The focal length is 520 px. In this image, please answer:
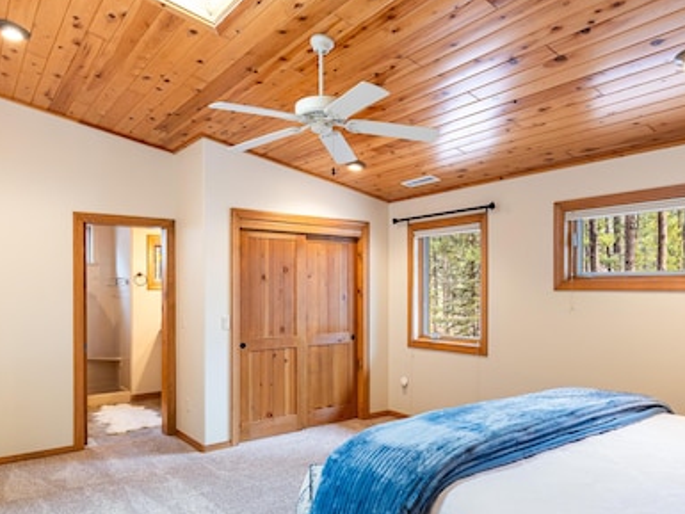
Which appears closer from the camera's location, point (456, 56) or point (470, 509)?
point (470, 509)

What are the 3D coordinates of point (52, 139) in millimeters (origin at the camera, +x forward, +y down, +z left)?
(4203, -940, 2354)

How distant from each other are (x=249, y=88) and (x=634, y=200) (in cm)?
278

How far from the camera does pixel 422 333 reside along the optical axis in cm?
540

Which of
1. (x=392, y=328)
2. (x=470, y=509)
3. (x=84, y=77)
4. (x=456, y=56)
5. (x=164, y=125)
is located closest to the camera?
(x=470, y=509)

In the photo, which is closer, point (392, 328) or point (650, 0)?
point (650, 0)

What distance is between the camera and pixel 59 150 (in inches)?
167

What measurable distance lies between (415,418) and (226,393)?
2.52 meters

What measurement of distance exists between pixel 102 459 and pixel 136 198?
2.23 meters

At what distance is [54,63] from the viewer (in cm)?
332

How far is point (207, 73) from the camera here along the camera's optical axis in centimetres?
318

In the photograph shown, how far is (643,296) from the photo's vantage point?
371 cm

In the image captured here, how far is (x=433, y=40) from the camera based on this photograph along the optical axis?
264cm

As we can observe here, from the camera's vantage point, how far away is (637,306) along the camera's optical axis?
12.2ft

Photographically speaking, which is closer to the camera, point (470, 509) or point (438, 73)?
point (470, 509)

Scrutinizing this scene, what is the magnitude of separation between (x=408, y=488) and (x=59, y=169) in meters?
3.90

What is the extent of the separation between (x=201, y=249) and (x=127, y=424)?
85.5 inches

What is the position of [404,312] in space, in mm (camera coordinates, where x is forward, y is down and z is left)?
(5447, 597, -656)

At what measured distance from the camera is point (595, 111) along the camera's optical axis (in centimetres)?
323

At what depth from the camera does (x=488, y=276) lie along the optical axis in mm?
4656

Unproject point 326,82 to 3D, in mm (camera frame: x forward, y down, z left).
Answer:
(3127, -1017, 98)

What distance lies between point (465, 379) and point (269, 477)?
2.09m

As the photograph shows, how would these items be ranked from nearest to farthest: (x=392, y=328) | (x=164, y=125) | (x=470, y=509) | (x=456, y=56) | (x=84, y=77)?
1. (x=470, y=509)
2. (x=456, y=56)
3. (x=84, y=77)
4. (x=164, y=125)
5. (x=392, y=328)
